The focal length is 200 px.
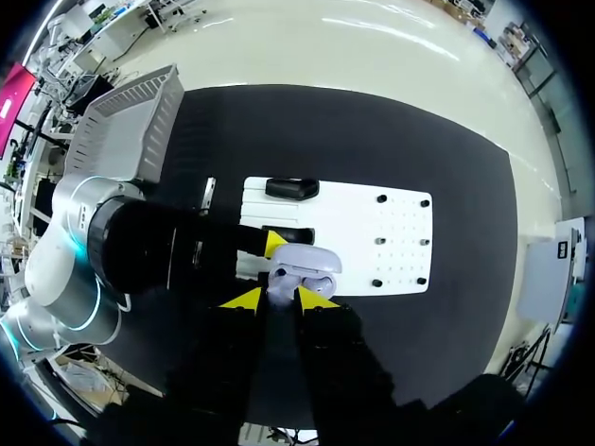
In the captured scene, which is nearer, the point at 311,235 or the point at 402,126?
the point at 311,235

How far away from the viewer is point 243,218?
26.9 cm

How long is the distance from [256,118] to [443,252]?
38.5 cm

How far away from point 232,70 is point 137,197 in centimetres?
27.3

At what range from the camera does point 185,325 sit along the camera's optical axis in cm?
25.5

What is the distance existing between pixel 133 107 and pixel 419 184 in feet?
2.069

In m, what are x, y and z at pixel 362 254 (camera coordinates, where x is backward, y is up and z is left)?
(-0.266, -0.044, -0.091)

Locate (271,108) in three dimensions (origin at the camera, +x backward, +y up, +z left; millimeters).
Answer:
(-294, 193, 42)

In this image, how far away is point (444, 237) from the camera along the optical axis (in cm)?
27.4

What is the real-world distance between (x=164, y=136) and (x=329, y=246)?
33.2 cm

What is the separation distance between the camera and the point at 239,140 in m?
0.287

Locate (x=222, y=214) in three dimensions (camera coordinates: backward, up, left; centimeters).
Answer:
(-27.5, 1.3, 10.7)

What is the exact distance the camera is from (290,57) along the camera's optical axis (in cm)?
24.6

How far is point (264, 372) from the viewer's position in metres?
0.249

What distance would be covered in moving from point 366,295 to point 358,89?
0.357m

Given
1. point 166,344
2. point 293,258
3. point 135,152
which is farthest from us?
point 135,152

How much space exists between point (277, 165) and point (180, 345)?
0.341 metres

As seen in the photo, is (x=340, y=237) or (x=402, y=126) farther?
(x=402, y=126)

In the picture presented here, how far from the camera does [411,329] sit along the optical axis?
25.9cm

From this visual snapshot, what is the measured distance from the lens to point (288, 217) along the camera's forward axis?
0.887 ft

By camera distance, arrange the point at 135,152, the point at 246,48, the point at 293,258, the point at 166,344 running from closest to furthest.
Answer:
the point at 293,258 < the point at 246,48 < the point at 166,344 < the point at 135,152

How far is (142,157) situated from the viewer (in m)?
0.219

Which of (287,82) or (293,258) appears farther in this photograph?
(287,82)
